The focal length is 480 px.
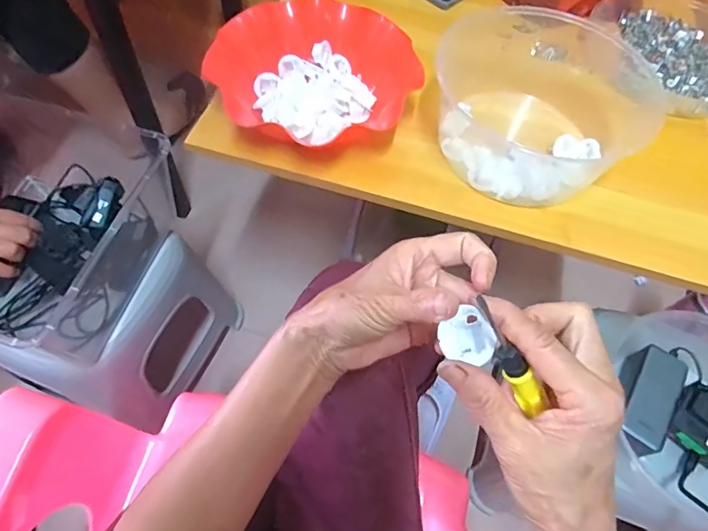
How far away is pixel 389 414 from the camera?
16.44 inches

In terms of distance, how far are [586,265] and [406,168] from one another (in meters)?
0.760

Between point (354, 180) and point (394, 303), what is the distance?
0.277 meters

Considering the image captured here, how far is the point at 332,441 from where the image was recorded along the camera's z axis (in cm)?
40.5

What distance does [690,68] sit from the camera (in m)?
0.642

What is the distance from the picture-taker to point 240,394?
12.08 inches

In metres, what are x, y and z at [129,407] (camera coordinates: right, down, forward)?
(-0.308, 0.196, 0.663)

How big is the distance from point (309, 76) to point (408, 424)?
0.407 m

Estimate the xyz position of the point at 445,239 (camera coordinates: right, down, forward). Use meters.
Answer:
(0.057, -0.016, 0.296)

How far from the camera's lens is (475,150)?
0.525 meters

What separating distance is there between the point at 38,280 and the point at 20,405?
32.7 cm

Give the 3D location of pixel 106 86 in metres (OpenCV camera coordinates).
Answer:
(-0.528, -0.382, 1.017)

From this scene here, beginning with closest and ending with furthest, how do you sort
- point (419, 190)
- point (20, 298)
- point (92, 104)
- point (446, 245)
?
point (446, 245)
point (419, 190)
point (20, 298)
point (92, 104)

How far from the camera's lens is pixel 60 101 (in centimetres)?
92.9

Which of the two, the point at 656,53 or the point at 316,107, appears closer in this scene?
the point at 316,107

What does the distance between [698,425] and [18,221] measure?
887 millimetres

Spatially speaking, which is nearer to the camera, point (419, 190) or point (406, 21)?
point (419, 190)

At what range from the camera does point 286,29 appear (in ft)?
1.839

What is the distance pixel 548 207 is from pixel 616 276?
675mm

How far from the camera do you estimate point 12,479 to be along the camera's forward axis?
359 mm

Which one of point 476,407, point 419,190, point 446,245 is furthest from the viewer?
point 419,190

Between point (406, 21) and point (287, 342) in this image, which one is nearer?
point (287, 342)

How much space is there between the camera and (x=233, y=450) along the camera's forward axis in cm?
30.4
